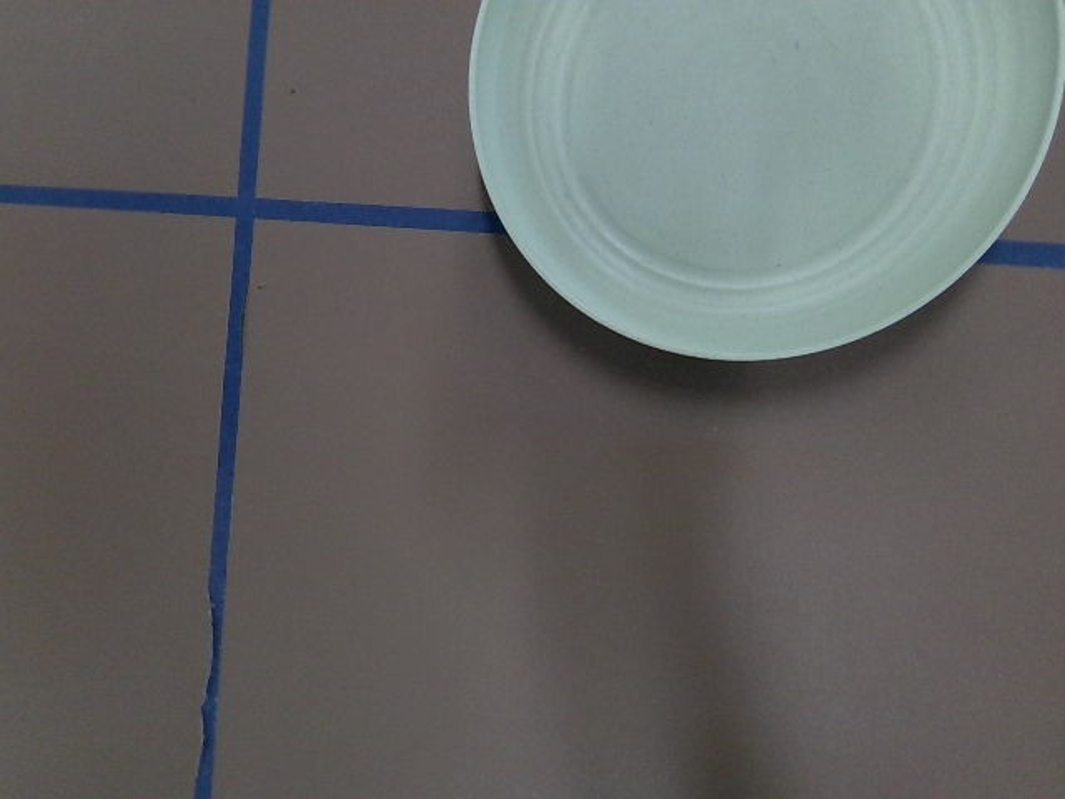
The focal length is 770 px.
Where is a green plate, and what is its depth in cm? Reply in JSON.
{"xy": [744, 182], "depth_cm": 33.4}
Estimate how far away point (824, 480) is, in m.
0.339
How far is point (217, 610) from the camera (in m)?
0.402
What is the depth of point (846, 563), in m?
0.340
